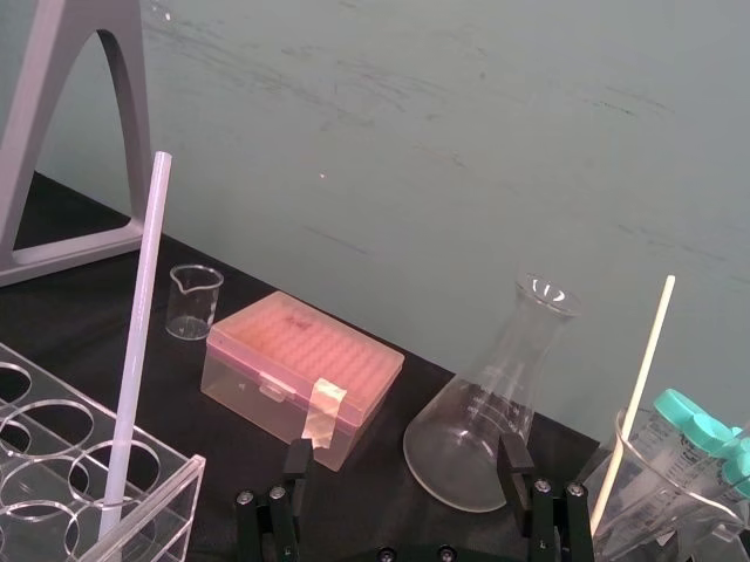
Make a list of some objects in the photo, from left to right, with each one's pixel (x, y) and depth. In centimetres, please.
1. grey plastic stand: [59, 29]; 30.4 cm
2. small glass beaker: [195, 289]; 34.1 cm
3. pink pipette tip box: [265, 361]; 29.2 cm
4. glass Erlenmeyer flask: [450, 447]; 32.9 cm
5. white plastic rod: [615, 460]; 26.6 cm
6. small glass beaker: [645, 505]; 26.5 cm

